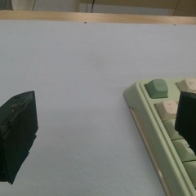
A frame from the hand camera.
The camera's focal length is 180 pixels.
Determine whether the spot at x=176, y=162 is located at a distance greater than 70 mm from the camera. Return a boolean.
True
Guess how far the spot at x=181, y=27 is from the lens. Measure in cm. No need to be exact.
39
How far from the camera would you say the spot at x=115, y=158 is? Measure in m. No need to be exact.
0.16
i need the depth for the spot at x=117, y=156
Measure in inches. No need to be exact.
6
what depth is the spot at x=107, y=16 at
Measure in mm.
438
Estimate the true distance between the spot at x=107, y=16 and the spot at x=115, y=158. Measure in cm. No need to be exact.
38
